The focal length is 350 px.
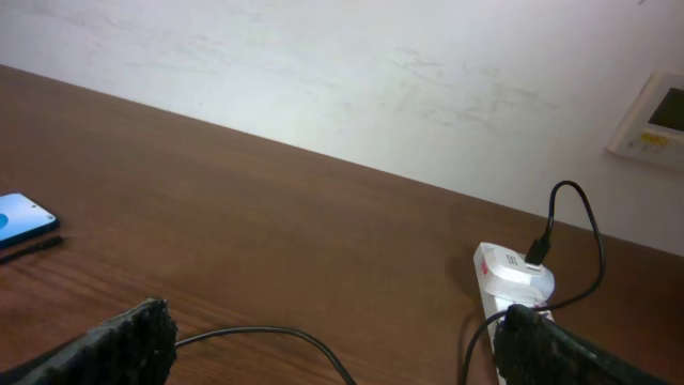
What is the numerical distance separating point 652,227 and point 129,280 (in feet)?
2.574

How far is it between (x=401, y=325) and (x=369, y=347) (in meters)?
0.044

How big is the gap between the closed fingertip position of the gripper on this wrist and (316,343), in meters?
0.218

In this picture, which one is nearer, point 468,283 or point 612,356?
point 612,356

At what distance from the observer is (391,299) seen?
0.356m

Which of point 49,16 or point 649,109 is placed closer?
point 649,109

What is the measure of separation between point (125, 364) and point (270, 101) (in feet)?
1.911

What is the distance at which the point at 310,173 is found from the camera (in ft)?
1.856

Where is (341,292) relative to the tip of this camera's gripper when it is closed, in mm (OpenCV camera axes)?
(3, 67, 255)

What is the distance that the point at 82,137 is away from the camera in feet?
1.662

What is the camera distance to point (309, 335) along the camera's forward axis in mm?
296

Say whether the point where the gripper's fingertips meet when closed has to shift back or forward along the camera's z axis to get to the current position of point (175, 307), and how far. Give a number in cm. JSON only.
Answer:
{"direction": "forward", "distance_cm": 19.7}

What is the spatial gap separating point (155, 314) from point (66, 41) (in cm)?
77.9

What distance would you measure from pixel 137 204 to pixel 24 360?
7.73 inches

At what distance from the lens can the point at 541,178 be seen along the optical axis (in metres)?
0.593

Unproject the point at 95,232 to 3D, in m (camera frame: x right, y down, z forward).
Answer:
(-0.245, 0.041, 0.346)

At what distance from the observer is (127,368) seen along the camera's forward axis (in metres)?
0.077

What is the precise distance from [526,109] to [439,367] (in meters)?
0.434

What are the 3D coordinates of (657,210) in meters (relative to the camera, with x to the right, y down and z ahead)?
(0.539, 0.031, 0.581)

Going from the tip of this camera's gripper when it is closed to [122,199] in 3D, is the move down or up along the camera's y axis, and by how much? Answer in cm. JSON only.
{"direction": "up", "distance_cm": 2.6}

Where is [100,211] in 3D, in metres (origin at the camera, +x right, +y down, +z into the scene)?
(-0.260, 0.021, 0.376)

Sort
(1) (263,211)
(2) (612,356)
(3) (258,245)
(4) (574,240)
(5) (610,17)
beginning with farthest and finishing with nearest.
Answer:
(4) (574,240) > (5) (610,17) > (1) (263,211) > (3) (258,245) > (2) (612,356)

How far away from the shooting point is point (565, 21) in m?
0.490

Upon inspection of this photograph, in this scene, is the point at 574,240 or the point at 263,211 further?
the point at 574,240

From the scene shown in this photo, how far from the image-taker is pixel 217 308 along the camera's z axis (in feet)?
0.984

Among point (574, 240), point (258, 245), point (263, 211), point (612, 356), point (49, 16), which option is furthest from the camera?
point (49, 16)

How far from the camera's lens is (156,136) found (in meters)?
0.559
